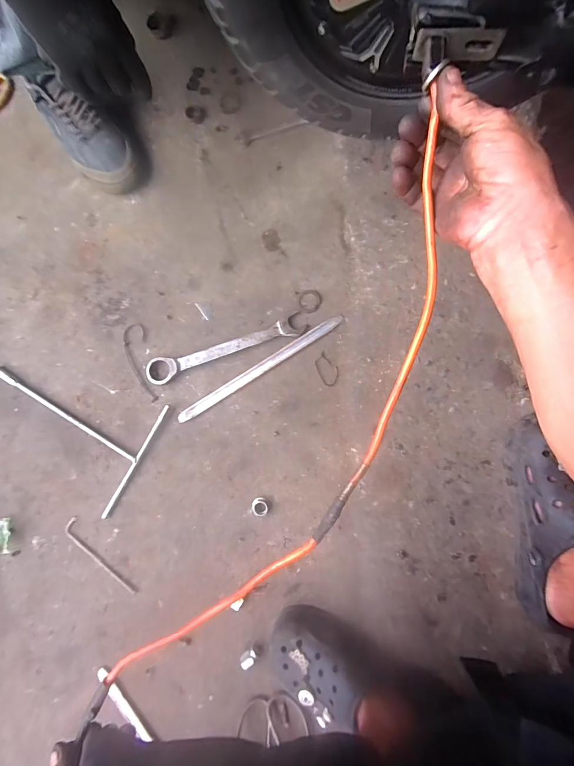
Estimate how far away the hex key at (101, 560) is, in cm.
55.2
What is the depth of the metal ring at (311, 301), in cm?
55.5
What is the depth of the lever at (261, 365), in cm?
54.3
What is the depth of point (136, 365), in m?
0.557
